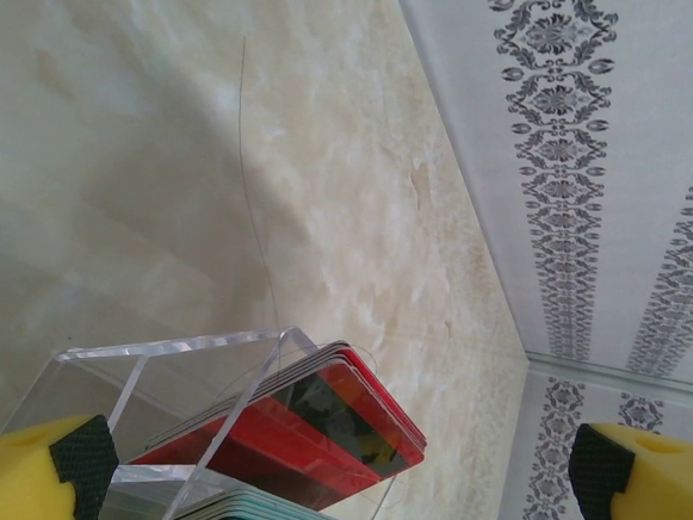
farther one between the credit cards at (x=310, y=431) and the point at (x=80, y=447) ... the credit cards at (x=310, y=431)
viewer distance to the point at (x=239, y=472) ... 11.4 cm
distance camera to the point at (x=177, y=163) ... 14.7 cm
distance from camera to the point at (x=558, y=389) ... 96.3 cm
